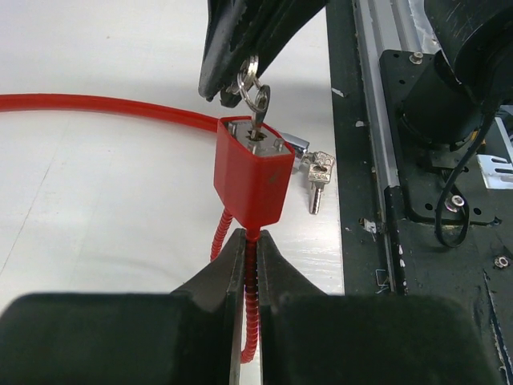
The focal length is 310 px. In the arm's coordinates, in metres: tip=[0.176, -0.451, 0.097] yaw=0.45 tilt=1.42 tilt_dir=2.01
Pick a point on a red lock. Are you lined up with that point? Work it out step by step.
Red lock: pixel (250, 177)
Going straight down, the gripper lands at: (250, 235)
Offset right in the image ≈ -0.002 m
Offset up in the image ≈ -0.002 m
Image right, in the arm's axes = (cos(yaw), sin(yaw)) = (cos(0.45), sin(0.45)) = (0.900, 0.435)
Image up, in the arm's axes = (-sin(yaw), cos(yaw)) = (-0.435, 0.900)
Move = offset right × image right + offset up × image up = -0.002 × (0.900, 0.435) + (-0.002) × (-0.435, 0.900) = (-0.001, -0.003) m
Target = tip + move = (0.176, -0.451) + (-0.001, -0.003) = (0.175, -0.454) m
Length of the move = √((-0.001)² + (-0.003)²) = 0.003 m
Lined up (within 0.02 m)? 0.003 < 0.02, so yes
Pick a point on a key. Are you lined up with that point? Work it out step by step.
Key: pixel (258, 107)
Going straight down, the gripper lands at: (250, 235)
Offset right in the image ≈ -0.001 m
Offset up in the image ≈ 0.021 m
Image right, in the arm's axes = (cos(yaw), sin(yaw)) = (cos(0.45), sin(0.45)) = (0.900, 0.435)
Image up, in the arm's axes = (-sin(yaw), cos(yaw)) = (-0.435, 0.900)
Move = offset right × image right + offset up × image up = -0.001 × (0.900, 0.435) + 0.021 × (-0.435, 0.900) = (-0.010, 0.018) m
Target = tip + move = (0.176, -0.451) + (-0.010, 0.018) = (0.166, -0.433) m
Length of the move = √((-0.010)² + 0.018²) = 0.021 m
Lined up (within 0.02 m)? 0.021 ≥ 0.02, so no
